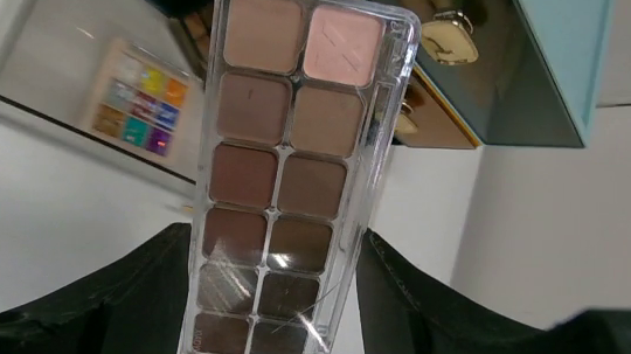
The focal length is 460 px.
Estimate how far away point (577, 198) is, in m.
0.72
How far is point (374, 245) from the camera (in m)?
0.12
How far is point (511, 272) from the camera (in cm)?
73.3
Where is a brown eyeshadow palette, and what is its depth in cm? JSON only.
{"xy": [310, 67], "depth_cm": 12.0}
